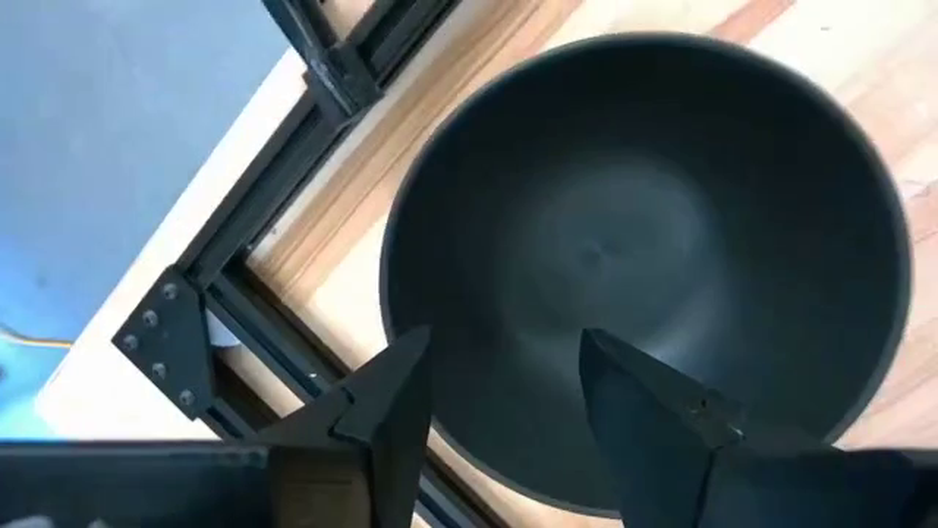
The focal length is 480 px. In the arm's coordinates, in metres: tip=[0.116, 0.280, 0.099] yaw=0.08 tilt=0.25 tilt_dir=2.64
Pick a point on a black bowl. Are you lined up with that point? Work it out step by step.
Black bowl: at (647, 197)
Spot straight below the gripper: (544, 265)
Offset right in the picture ≈ 0.040 m
Offset up in the picture ≈ 0.029 m
Picture right, in the arm's axes = (cos(yaw), sin(yaw)) = (cos(0.08), sin(0.08)) = (0.997, 0.080)
Picture up, in the arm's axes = (-sin(yaw), cos(yaw)) = (-0.080, 0.997)
Move = offset right * picture right + offset up * picture up = 0.040 * (0.997, 0.080) + 0.029 * (-0.080, 0.997) = (0.038, 0.032) m
Target = tip + move = (0.116, 0.280) + (0.038, 0.032) = (0.154, 0.312) m
Distance to move = sqrt(0.038^2 + 0.032^2) = 0.050 m
Lined up (within 0.02 m)? 0.050 >= 0.02, so no
